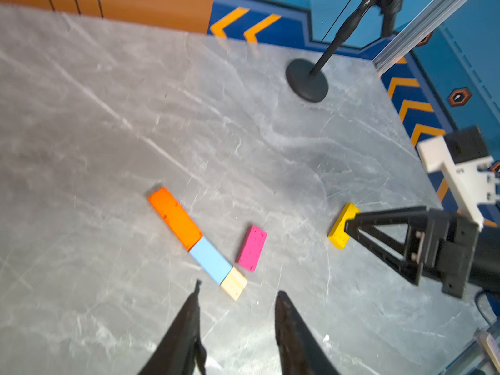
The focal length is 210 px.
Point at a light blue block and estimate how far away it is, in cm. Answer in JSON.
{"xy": [213, 262], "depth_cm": 29.5}
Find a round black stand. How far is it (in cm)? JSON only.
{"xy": [311, 86], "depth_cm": 50.1}
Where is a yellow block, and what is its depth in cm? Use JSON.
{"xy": [338, 236], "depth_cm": 38.6}
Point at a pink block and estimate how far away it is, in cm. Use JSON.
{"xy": [248, 257], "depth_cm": 31.5}
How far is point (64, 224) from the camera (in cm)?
26.3
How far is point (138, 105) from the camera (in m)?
0.35
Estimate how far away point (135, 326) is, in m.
0.25
